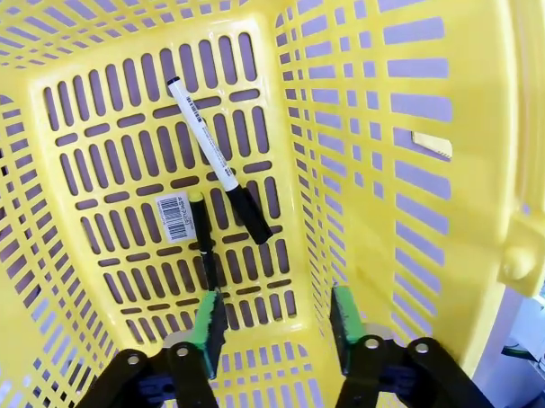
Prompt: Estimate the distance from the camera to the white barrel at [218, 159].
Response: 9 inches

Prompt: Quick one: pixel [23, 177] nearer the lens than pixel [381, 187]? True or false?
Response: false

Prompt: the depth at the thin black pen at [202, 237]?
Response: 10 inches

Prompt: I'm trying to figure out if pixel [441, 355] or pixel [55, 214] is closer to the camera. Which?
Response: pixel [441, 355]

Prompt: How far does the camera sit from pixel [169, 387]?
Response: 4 inches

